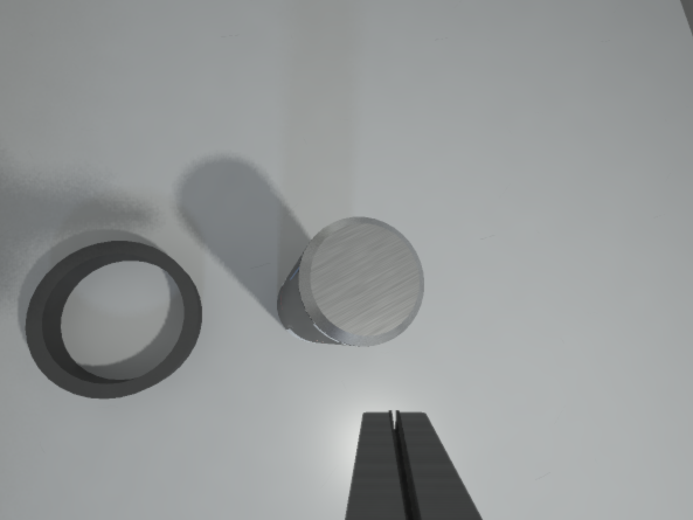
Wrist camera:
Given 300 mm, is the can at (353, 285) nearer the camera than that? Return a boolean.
True
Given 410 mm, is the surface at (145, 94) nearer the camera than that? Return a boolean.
True
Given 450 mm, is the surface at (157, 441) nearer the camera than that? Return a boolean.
True
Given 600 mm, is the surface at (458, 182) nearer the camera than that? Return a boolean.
True
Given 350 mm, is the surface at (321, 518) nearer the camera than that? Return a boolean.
True
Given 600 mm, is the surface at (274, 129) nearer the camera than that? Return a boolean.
True
